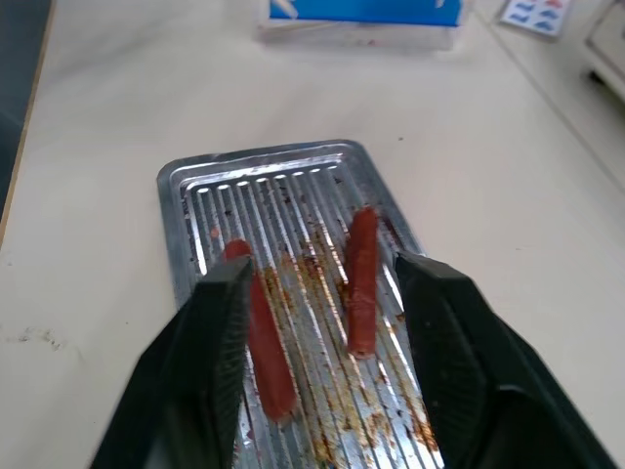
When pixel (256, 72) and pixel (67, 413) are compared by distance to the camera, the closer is pixel (67, 413).
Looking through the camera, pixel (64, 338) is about 187 millimeters away.
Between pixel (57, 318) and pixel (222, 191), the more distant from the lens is pixel (222, 191).
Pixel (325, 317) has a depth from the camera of 199 millimeters.
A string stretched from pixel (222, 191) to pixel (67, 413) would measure 135 millimeters.
